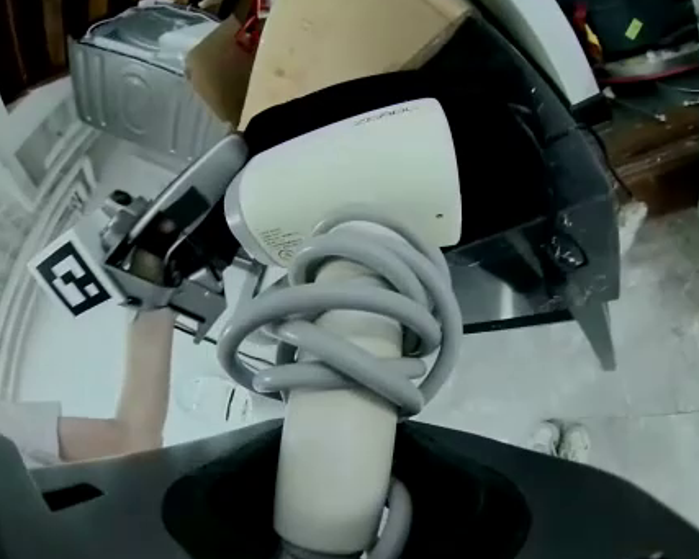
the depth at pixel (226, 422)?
166.3 centimeters
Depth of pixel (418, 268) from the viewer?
8.4 centimeters
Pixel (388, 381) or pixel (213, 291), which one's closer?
Pixel (388, 381)
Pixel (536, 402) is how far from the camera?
60.6 centimeters
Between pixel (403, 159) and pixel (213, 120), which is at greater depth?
Pixel (213, 120)
